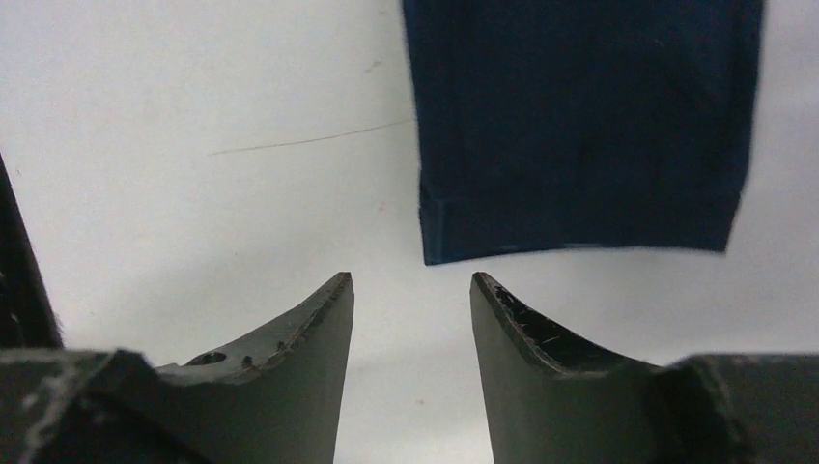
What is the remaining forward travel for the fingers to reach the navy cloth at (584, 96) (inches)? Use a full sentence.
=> The forward offset of the navy cloth from the gripper's fingertips along the gripper's pointing direction is 4.1 in.
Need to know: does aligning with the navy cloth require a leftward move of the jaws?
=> No
